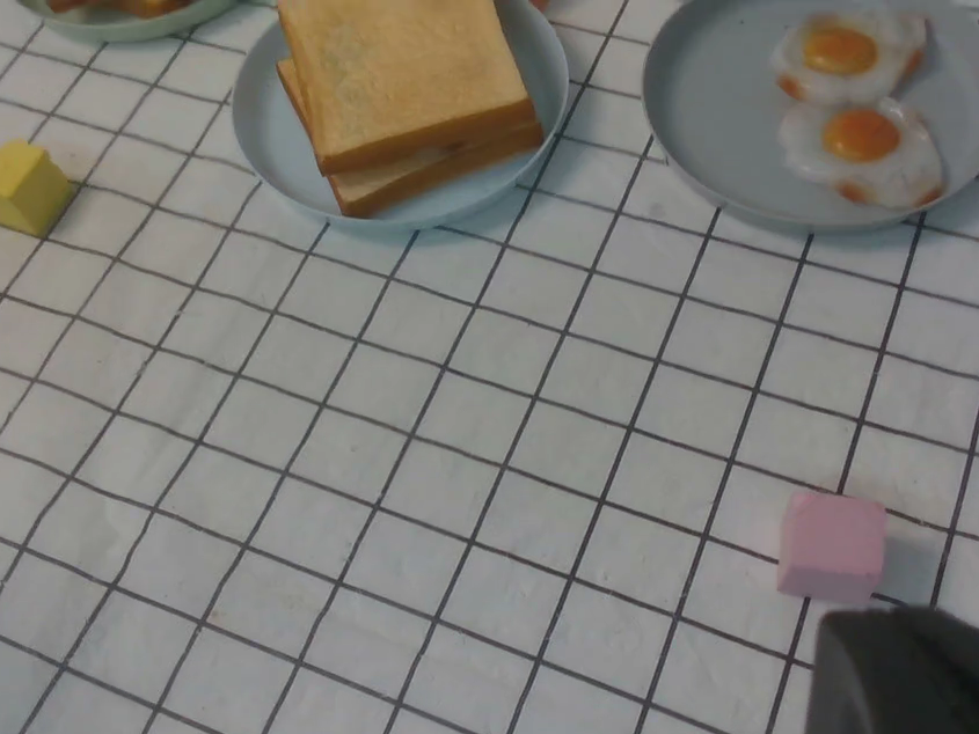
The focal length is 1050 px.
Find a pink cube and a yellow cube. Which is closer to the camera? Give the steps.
Pink cube: at (833, 530), depth ≈ 42.4 cm
Yellow cube: at (14, 181), depth ≈ 55.7 cm
Comparison: 42.4 < 55.7
Closer to the camera: pink cube
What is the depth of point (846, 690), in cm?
9.5
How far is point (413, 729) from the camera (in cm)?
44.1
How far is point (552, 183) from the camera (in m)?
0.56
